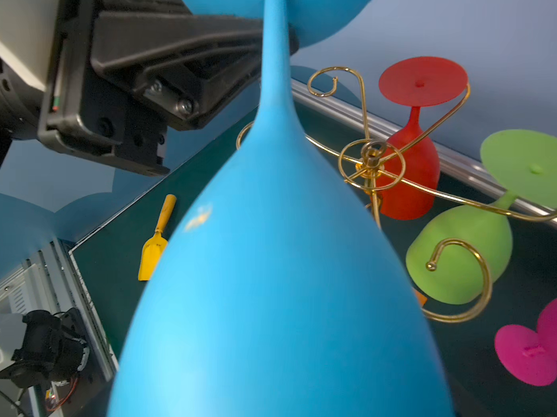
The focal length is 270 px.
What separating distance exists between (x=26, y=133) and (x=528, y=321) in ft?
2.15

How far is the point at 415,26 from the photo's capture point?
1.577 feet

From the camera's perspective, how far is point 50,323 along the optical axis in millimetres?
442

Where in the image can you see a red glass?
(413, 164)

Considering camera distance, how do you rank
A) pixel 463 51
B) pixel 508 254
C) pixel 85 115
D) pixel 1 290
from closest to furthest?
pixel 85 115
pixel 508 254
pixel 463 51
pixel 1 290

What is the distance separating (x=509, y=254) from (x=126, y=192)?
2.733 ft

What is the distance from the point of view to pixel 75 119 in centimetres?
11.0

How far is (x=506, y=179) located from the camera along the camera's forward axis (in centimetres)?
20.1

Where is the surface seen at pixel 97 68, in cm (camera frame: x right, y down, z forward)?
(-7.8, -5.6, 11.2)

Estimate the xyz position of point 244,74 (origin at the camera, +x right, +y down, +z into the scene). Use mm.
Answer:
(-18, -65, 137)

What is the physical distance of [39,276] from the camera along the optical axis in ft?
2.08

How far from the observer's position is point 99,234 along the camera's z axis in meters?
0.68

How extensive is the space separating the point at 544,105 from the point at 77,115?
590 millimetres

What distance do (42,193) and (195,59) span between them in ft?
2.36

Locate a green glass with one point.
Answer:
(451, 226)

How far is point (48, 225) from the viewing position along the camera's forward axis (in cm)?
66.3

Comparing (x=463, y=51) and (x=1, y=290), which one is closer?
(x=463, y=51)

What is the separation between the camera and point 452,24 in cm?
43.8

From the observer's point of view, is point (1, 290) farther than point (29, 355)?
Yes
